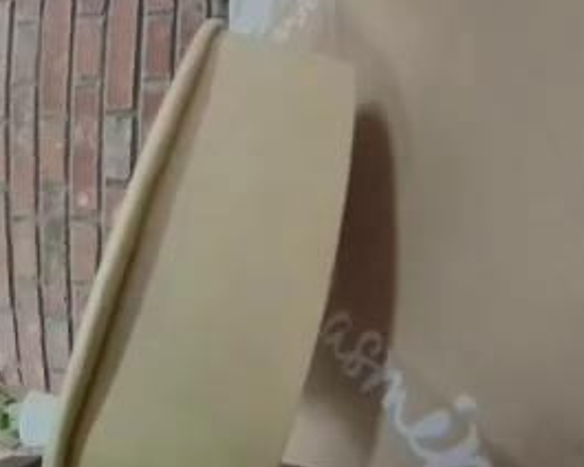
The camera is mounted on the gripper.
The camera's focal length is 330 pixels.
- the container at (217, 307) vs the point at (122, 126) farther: the point at (122, 126)
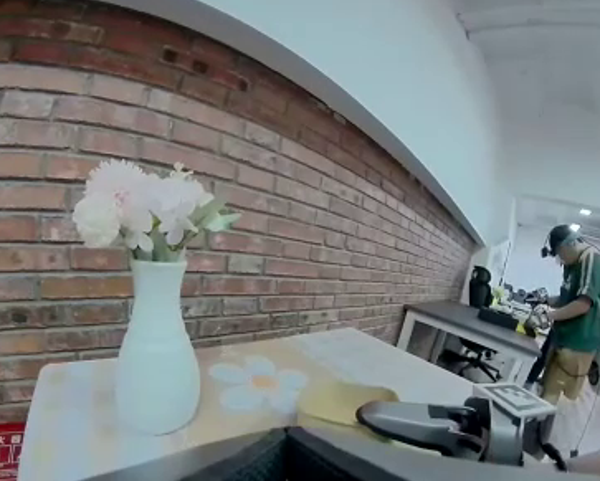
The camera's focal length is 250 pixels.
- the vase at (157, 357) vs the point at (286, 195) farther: the point at (286, 195)
